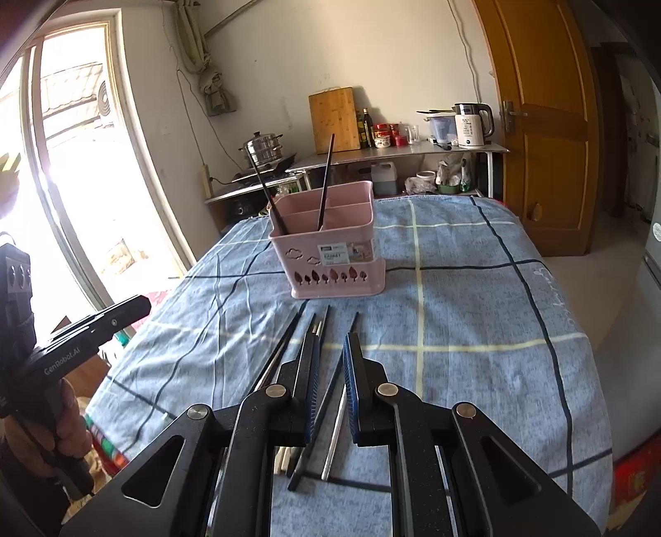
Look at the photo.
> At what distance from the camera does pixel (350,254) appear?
It's roughly 33.6 centimetres from the lens.
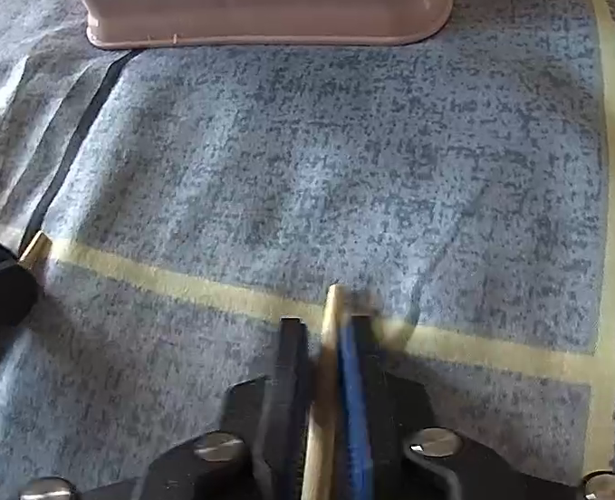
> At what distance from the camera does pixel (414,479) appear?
It's roughly 7.7 centimetres from the lens.
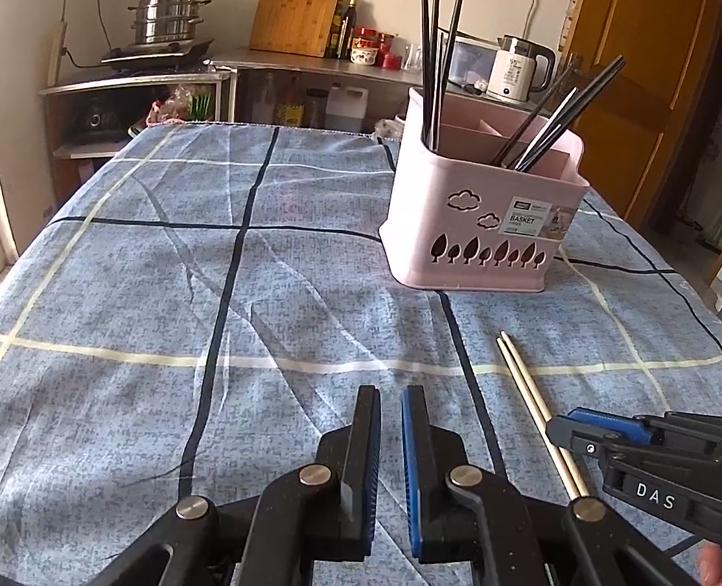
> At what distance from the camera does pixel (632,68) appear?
It's roughly 115.2 centimetres from the lens.
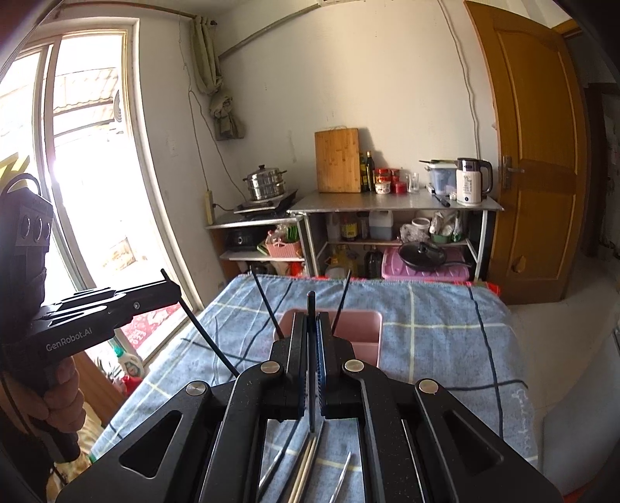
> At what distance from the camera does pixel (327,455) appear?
It's roughly 25.7 centimetres from the lens.
